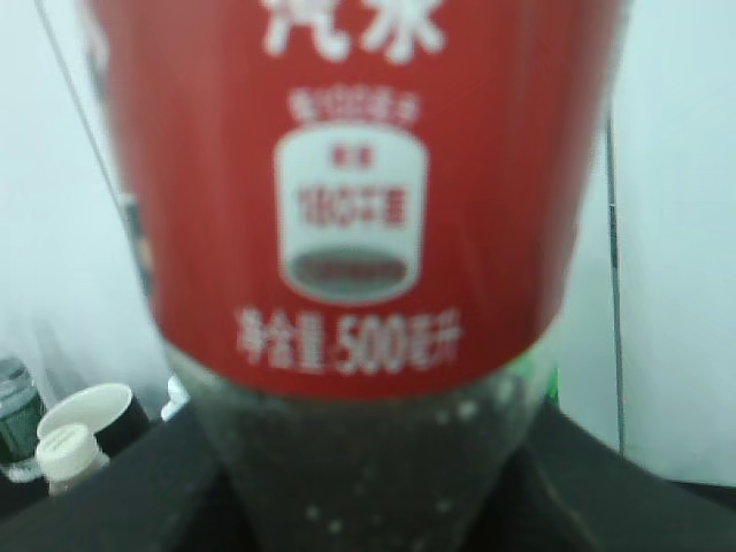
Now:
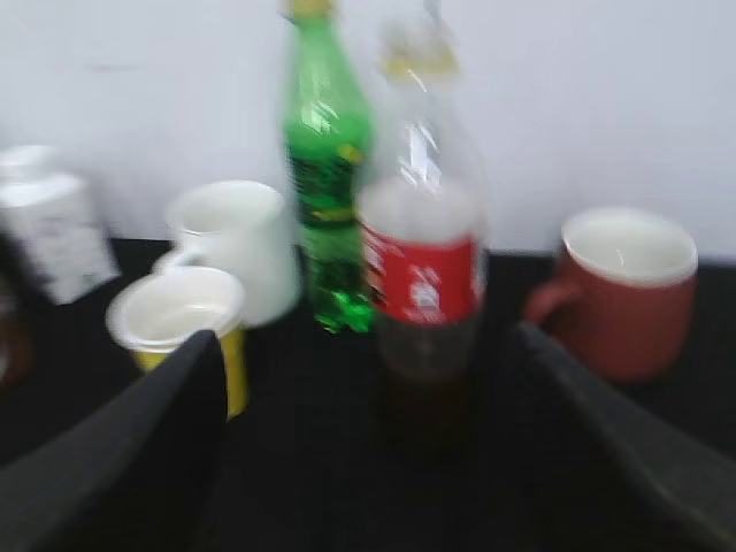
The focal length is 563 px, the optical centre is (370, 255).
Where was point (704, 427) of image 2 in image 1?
out of view
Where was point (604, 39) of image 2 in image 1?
out of view
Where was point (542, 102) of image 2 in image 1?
out of view
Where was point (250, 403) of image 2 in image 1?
out of view
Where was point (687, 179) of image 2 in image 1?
out of view
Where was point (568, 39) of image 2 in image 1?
out of view
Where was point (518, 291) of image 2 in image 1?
out of view
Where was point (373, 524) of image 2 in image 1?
out of view
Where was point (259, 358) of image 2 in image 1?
out of view
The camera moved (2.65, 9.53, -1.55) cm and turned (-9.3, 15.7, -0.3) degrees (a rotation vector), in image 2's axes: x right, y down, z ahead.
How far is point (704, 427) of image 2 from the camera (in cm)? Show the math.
Same point in image 1: out of view, so can't triangulate
Depth by eye ≈ 38.2 cm
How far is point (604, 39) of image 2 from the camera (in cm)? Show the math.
Same point in image 1: out of view, so can't triangulate
Depth by eye ≈ 44.9 cm
